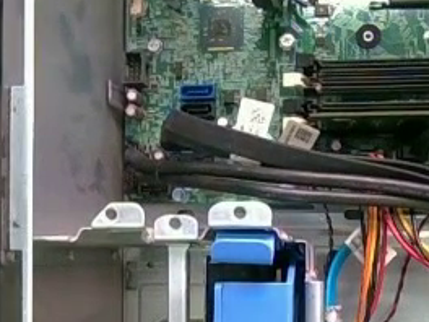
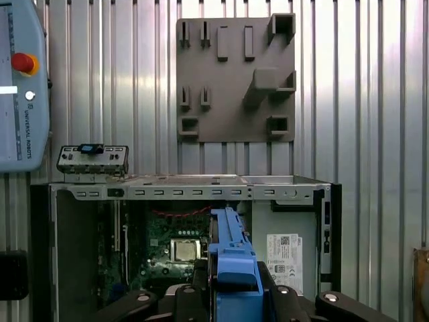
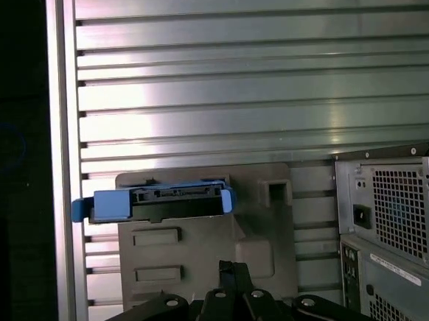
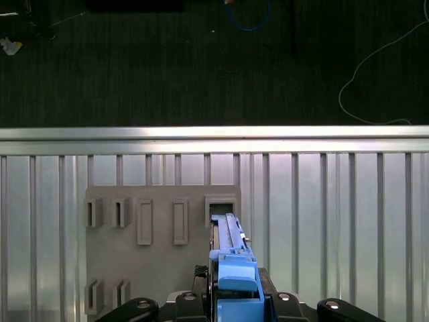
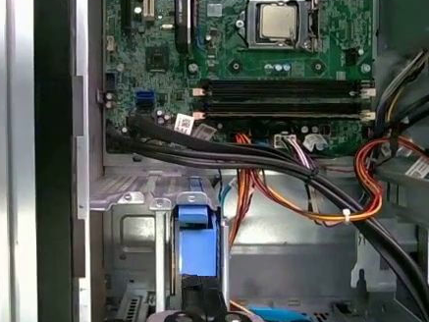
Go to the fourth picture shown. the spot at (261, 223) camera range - 361 mm
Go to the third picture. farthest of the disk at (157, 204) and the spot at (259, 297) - the disk at (157, 204)
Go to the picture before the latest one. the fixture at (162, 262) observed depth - 351 mm
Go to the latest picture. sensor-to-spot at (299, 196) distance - 384 mm
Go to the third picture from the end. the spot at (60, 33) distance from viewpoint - 375 mm
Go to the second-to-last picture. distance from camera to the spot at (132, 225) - 350 mm
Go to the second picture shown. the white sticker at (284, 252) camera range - 316 mm
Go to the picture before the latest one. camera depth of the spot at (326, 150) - 361 mm
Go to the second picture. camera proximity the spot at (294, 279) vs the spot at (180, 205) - the spot at (294, 279)
